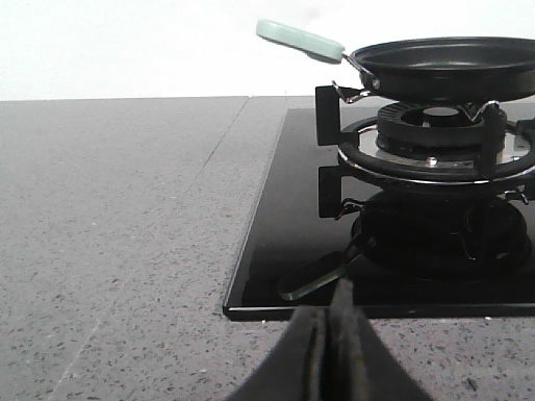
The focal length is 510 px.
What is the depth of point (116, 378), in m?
0.213
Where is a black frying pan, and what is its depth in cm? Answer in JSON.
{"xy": [514, 70], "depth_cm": 34.4}
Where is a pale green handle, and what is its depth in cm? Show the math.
Position in the image: (323, 49)
Edge pixels: (257, 25), (341, 56)
Apparent size = √((341 - 257)² + (56 - 25)²) = 90 px
Actual size ≈ 6.3 cm
Depth = focal length · actual size / apparent size = 510 · 6.3 / 90 = 35.7 cm
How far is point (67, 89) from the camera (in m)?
0.702
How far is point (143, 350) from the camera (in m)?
0.229
